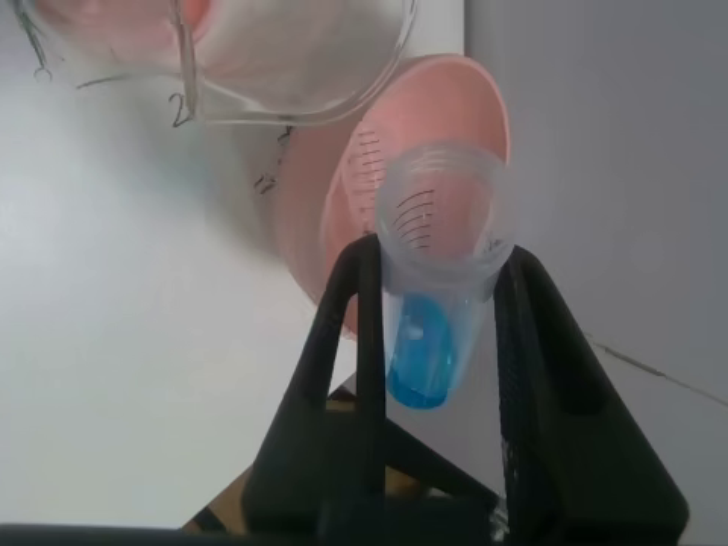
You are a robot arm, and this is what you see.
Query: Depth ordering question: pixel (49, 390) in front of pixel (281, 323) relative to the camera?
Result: Yes.
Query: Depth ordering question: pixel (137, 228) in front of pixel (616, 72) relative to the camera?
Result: Yes.
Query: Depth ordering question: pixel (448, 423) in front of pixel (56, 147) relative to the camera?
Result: No.
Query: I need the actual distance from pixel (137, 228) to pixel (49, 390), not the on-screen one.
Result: 8.0 centimetres.
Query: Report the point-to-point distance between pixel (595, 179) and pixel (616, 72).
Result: 7.1 centimetres.
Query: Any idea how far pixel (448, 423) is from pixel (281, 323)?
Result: 42.8 centimetres.
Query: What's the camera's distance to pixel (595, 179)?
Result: 32.3 centimetres.
